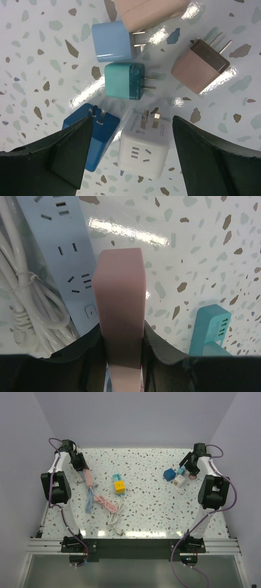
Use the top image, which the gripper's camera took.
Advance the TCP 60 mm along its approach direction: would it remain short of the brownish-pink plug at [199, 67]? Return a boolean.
False
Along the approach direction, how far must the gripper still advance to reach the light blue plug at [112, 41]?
7.7 cm.
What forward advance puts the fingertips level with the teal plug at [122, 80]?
5.4 cm.
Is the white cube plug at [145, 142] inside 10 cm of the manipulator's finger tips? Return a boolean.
True
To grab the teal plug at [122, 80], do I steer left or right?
Left.
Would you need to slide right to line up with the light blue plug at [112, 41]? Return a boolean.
False
